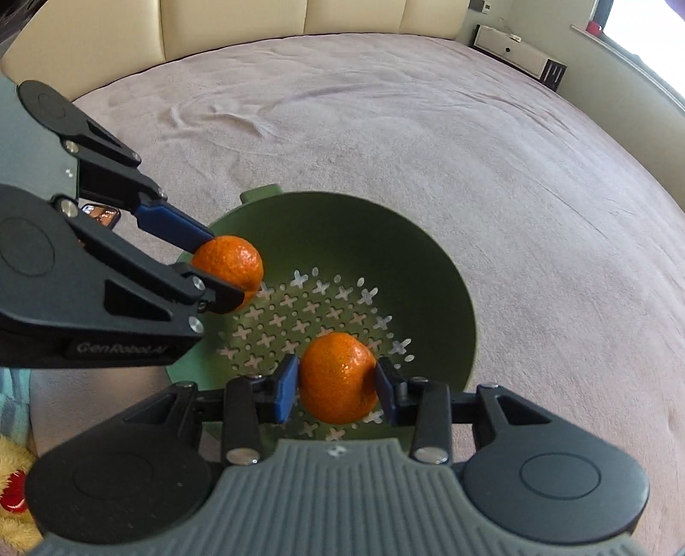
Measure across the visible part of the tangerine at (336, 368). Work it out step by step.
Actual size ≈ 4.3 cm
Opposite edges: (335, 332), (339, 424)
Size in pixels = sqrt((339 - 335)^2 + (424 - 332)^2) = 92 px
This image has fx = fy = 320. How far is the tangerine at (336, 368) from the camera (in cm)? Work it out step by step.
Depth = focal length * actual size / size in pixels = 320 * 4.3 / 92 = 15.0 cm
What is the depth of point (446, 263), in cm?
21.8
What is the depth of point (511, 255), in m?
0.343
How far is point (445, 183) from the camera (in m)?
0.403
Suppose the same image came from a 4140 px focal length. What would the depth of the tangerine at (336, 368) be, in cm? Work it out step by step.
Depth = focal length * actual size / size in pixels = 4140 * 4.3 / 92 = 193.5 cm
